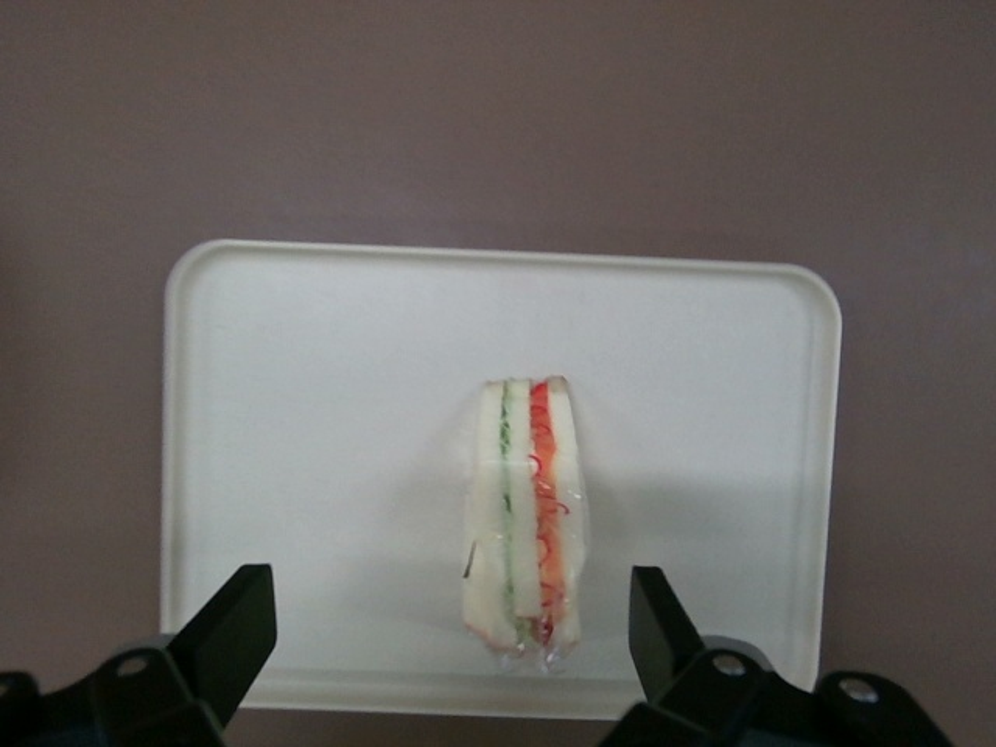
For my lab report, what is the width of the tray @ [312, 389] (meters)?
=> around 0.269 m
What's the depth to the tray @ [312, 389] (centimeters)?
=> around 34.5 cm
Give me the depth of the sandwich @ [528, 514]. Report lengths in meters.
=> around 0.286 m
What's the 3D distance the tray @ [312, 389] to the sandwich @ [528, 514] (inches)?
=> around 5.8 in
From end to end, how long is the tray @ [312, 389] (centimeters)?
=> around 38.5 cm
